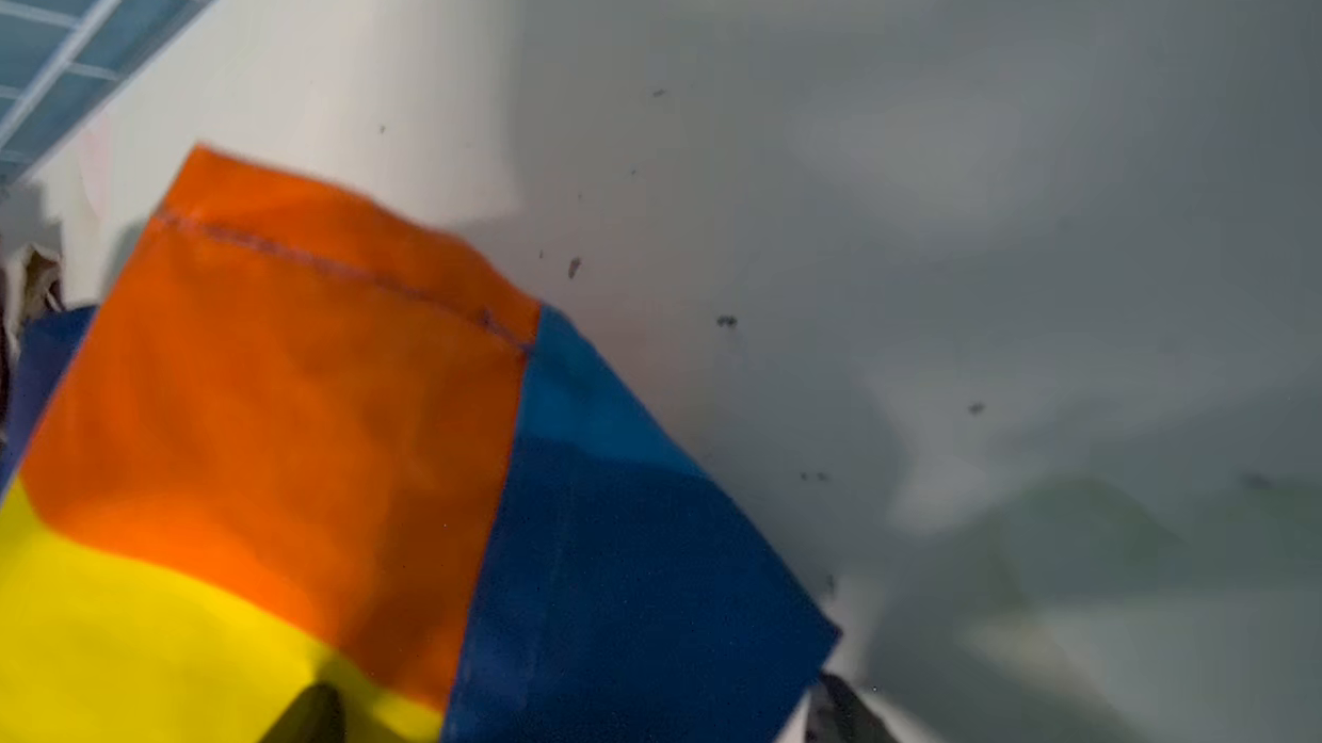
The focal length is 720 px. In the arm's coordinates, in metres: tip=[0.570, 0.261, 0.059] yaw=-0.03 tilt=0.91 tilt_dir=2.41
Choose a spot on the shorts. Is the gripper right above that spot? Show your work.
Shorts: at (241, 522)
Where the gripper would land: (552, 711)
Error right in the picture ≈ -0.018 m
Error up in the picture ≈ 0.025 m
Picture right, in the arm's axes = (cos(yaw), sin(yaw)) = (cos(-0.03), sin(-0.03)) = (1.000, -0.030)
Picture up, in the arm's axes = (-sin(yaw), cos(yaw)) = (0.030, 1.000)
Move = error right × picture right + error up × picture up = -0.018 × (1.000, -0.030) + 0.025 × (0.030, 1.000) = (-0.017, 0.026) m
New position = tip + move = (0.570, 0.261) + (-0.017, 0.026) = (0.553, 0.287) m
Length of the move = √((-0.017)² + 0.026²) = 0.031 m
Lined up (within 0.02 m)? 0.031 ≥ 0.02, so no
